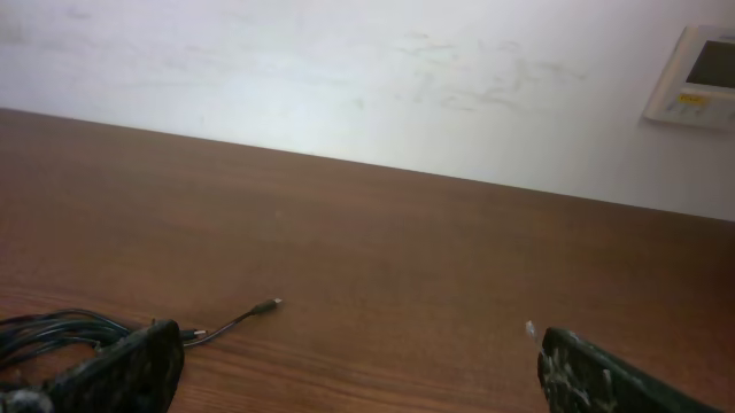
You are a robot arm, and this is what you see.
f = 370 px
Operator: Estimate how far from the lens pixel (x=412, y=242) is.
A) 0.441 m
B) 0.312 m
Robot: A
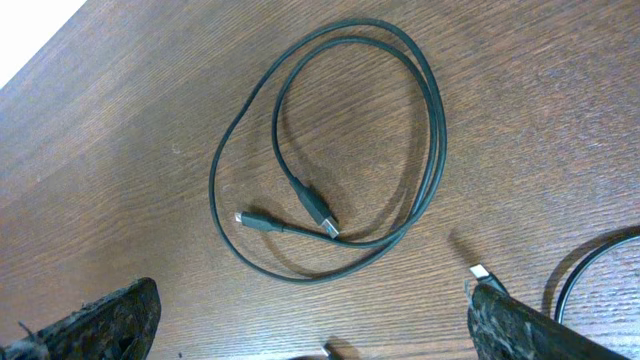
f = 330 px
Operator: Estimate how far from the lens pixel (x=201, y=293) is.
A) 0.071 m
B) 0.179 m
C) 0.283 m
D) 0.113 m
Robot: C
